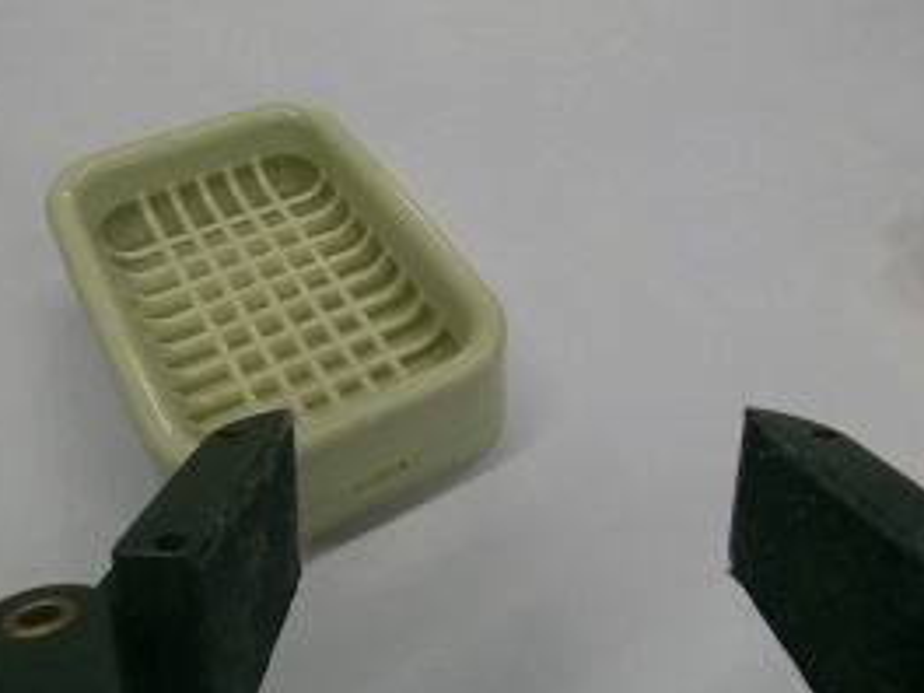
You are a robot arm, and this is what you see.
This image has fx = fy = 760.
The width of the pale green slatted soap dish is 82 millimetres.
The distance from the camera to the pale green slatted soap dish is 205 millimetres.
